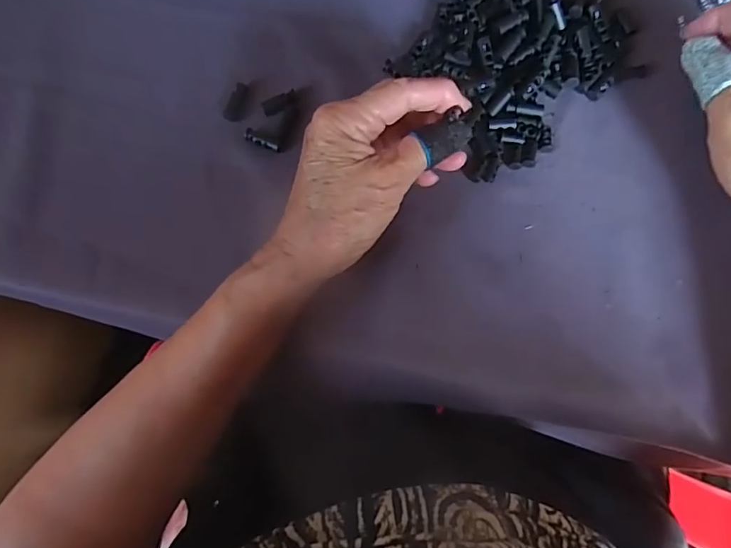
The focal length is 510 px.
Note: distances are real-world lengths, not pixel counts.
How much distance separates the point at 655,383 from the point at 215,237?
285 millimetres

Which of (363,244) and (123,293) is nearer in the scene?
(363,244)

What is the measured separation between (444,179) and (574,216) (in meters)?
0.086

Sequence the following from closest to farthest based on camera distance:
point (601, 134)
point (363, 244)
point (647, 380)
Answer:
point (363, 244)
point (647, 380)
point (601, 134)

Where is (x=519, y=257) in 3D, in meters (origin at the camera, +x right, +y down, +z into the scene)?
(0.097, -0.010, 0.321)

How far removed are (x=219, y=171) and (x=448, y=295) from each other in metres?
0.167

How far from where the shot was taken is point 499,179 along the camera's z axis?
329mm

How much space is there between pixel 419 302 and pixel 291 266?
91mm

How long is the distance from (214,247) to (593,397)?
0.830 ft

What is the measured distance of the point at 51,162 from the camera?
0.333m

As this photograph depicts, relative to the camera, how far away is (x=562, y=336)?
0.310 m

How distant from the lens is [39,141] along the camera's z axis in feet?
1.109

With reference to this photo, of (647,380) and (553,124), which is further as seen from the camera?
(553,124)

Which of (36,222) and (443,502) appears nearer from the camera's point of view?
(443,502)

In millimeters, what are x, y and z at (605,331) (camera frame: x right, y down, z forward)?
(145, 34, 310)

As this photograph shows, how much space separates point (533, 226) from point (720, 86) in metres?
0.120

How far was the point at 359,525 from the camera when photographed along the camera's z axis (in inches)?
10.90

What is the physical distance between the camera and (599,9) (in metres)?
0.339

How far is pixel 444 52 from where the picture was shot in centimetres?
34.2

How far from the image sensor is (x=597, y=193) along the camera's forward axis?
0.329m

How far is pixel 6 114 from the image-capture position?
34.4cm

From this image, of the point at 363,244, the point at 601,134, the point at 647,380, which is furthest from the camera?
the point at 601,134

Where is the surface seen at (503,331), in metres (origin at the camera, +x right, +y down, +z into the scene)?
(0.084, 0.035, 0.312)
